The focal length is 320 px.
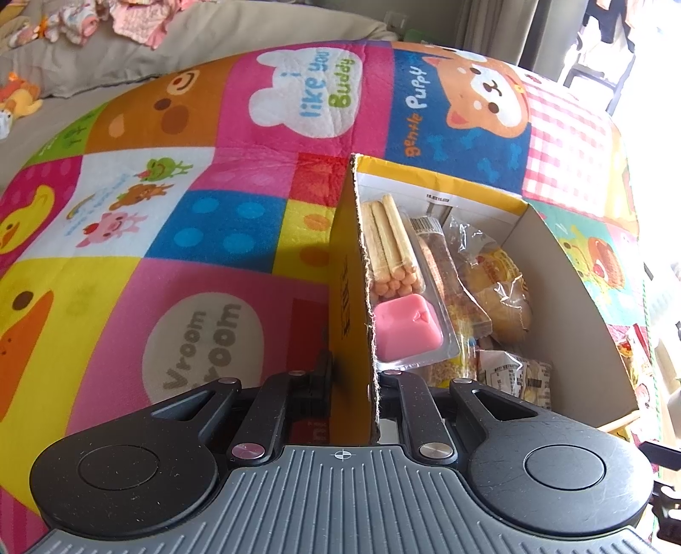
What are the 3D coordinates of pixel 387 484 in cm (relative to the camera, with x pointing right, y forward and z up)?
(0.8, 5.0, -3.7)

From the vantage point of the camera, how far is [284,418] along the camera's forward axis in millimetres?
75

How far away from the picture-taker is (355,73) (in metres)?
0.322

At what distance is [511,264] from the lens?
0.212 metres

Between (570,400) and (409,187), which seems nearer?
(570,400)

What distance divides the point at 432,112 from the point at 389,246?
25.6 centimetres

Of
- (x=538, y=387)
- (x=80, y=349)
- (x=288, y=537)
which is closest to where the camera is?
(x=288, y=537)

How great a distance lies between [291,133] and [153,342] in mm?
275

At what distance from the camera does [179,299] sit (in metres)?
0.184

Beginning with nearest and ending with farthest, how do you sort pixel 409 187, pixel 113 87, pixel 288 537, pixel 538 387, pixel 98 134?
pixel 288 537, pixel 538 387, pixel 409 187, pixel 98 134, pixel 113 87

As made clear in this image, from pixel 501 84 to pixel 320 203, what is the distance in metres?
0.317

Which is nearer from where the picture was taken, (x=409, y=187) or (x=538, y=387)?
(x=538, y=387)

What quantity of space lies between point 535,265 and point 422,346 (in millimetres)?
133

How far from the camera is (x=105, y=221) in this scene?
0.750ft

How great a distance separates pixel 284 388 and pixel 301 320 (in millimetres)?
109

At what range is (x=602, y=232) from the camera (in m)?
0.396

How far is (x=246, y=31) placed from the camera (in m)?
0.684

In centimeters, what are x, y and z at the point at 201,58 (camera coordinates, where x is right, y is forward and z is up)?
(-43.3, 71.2, 67.0)

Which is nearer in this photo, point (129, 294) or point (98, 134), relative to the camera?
point (129, 294)

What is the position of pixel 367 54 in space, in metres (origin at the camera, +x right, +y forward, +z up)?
(0.026, 0.328, 0.286)

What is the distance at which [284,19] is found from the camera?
68.5 centimetres

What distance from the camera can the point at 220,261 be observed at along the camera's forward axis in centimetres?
21.3

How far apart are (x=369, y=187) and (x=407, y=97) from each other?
0.201 metres
